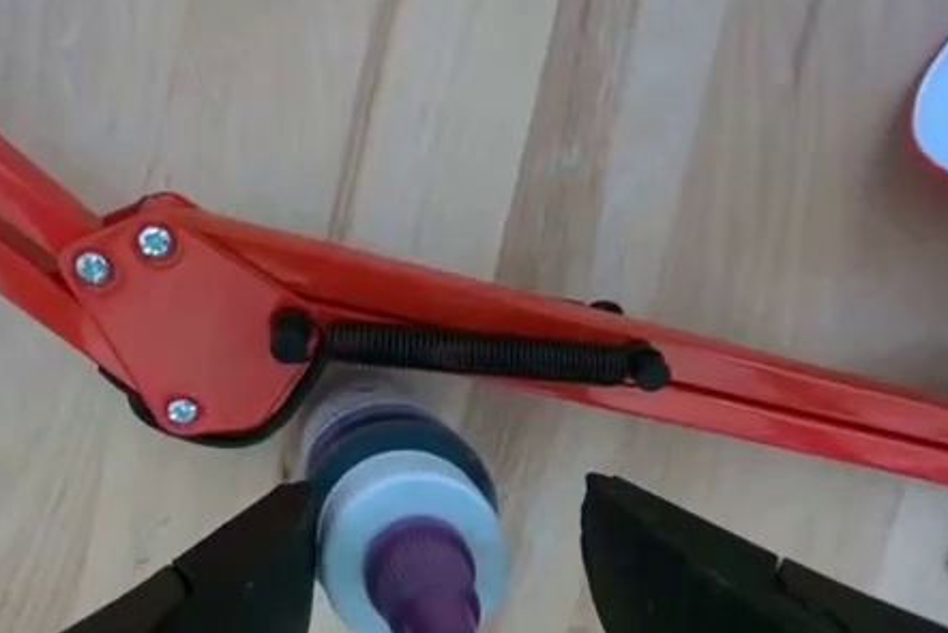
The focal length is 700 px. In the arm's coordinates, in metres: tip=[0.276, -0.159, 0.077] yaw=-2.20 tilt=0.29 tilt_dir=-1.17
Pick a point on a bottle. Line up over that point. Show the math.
Bottle: pixel (408, 528)
Going straight down, the gripper lands at: (443, 495)
Offset right in the image ≈ -0.008 m
Offset up in the image ≈ -0.003 m
Image right, in the arm's axes = (cos(yaw), sin(yaw)) = (cos(-2.20), sin(-2.20)) = (-0.589, -0.808)
Image up, in the arm's axes = (-sin(yaw), cos(yaw)) = (0.808, -0.589)
Move = offset right × image right + offset up × image up = -0.008 × (-0.589, -0.808) + (-0.003) × (0.808, -0.589) = (0.002, 0.008) m
New position = tip + move = (0.276, -0.159) + (0.002, 0.008) = (0.278, -0.151) m
Distance to move = √(0.002² + 0.008²) = 0.008 m
Already lined up (within 0.02 m)? 0.008 < 0.02, so yes
